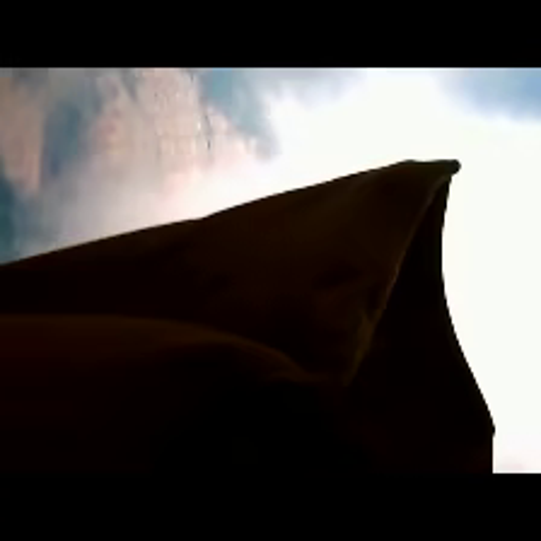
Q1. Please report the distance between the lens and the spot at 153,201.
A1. Looks like 327 mm.

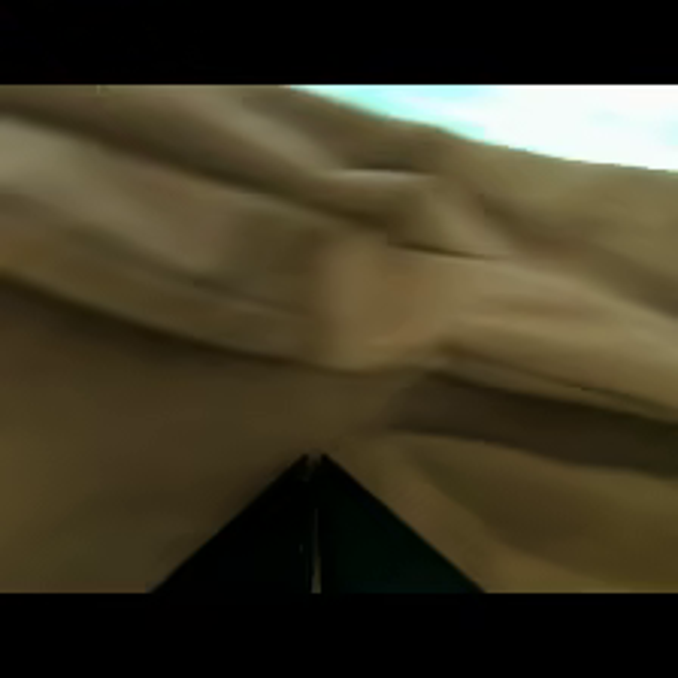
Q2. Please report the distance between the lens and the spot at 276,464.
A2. Looks like 177 mm.

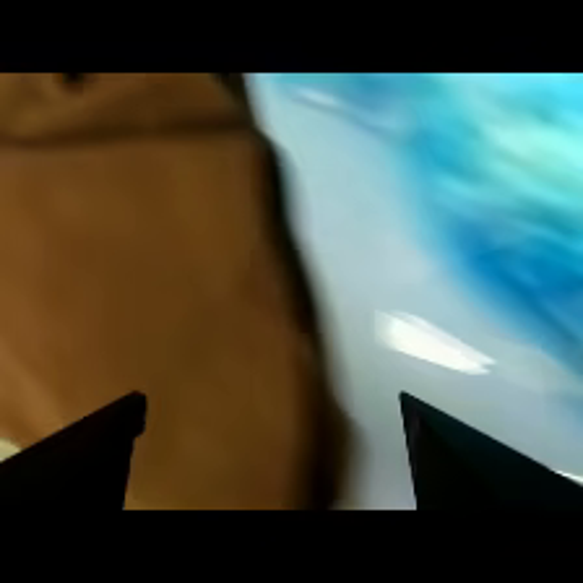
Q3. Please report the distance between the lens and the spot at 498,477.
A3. Looks like 116 mm.

